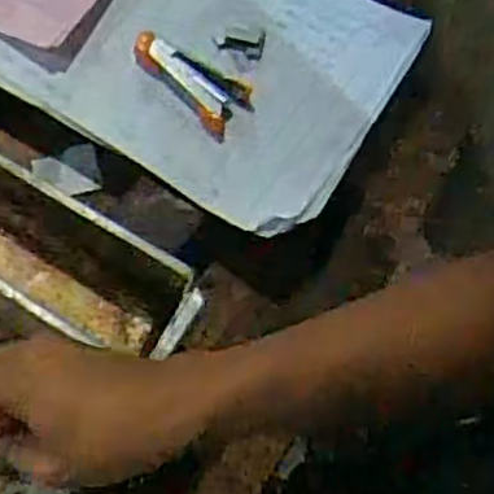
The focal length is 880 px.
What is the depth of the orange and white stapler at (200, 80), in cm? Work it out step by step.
Opposite edges: (140, 33), (232, 116)
Physical size: about 9.1 cm
Size in pixels = sqrt((232 - 140)^2 + (116 - 33)^2) = 124 px
Distance = focal length * physical size / size in pixels = 880 * 9.1 / 124 = 64.6 cm
